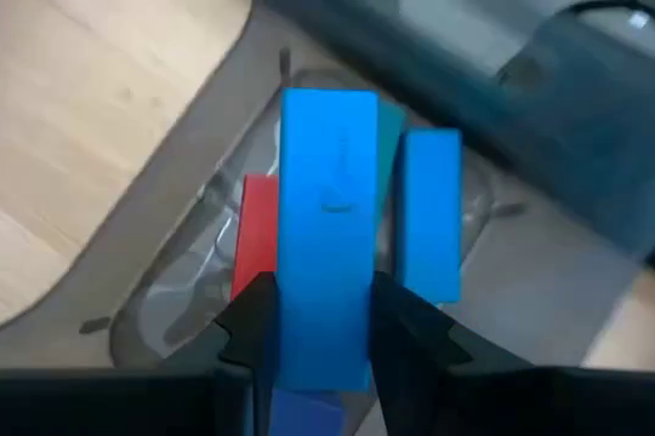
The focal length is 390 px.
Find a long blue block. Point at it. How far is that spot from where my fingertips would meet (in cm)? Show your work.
Where the fingertips would meet: pixel (322, 286), depth ≈ 10.9 cm
Long blue block: pixel (329, 116), depth ≈ 9.5 cm
Ahead = object depth − fingertip depth = 9.5 − 10.9 = -1.4 cm
Right of the fingertips ≈ 0.0 cm
Down from the fingertips ≈ -4.3 cm
Total distance = √(ahead² + right² + down²) = √((-1.4)² + 0.0² + (-4.3)²) = 4.5 cm
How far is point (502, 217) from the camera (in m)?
0.186
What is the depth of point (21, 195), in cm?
18.6
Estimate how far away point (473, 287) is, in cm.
18.2
